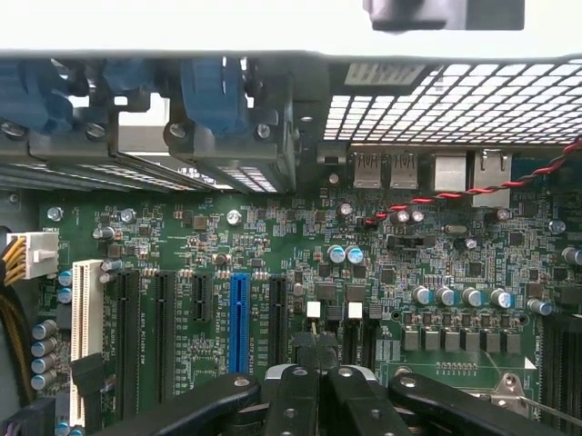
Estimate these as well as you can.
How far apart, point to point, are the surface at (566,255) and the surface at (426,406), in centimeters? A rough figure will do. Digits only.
15
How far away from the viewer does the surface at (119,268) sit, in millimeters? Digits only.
194
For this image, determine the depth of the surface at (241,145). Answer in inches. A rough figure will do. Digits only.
3
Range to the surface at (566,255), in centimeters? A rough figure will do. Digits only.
19
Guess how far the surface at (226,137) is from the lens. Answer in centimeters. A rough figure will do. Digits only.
8
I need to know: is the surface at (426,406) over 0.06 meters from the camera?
Yes
